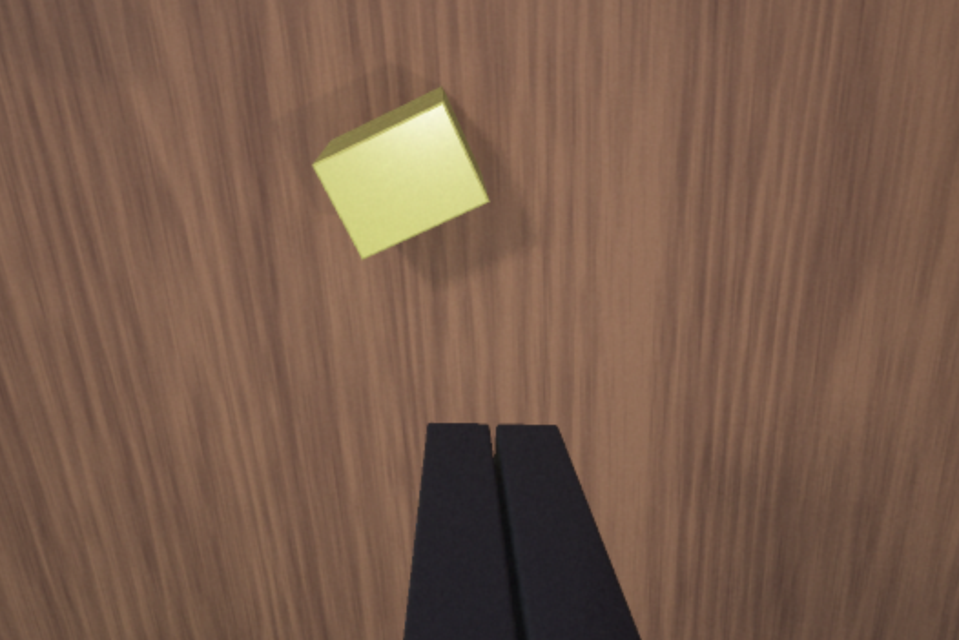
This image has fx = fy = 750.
### How far does the hand need to go straight ahead to be even with the block at (402,174) (m)? Leave out the unit.
0.214

### How far does the hand need to go straight ahead to be even with the spot at pixel (143,485) (m)? Leave out the unit.
0.281

### How far does the hand need to go straight ahead to be even with the spot at pixel (19,95) (m)? Leave out the unit.
0.278

### How far does the hand need to go straight ahead to be even with the spot at pixel (945,239) (m)? Leave out the unit.
0.280

### For alignment with the block at (402,174), is a left correction of the hand required? Yes or no?
yes

### how much to move the arm left or right and up or down so it lines up with the spot at pixel (19,95)
In m, please. Leave out the unit. Count right and up as positive.
-0.215, 0.034

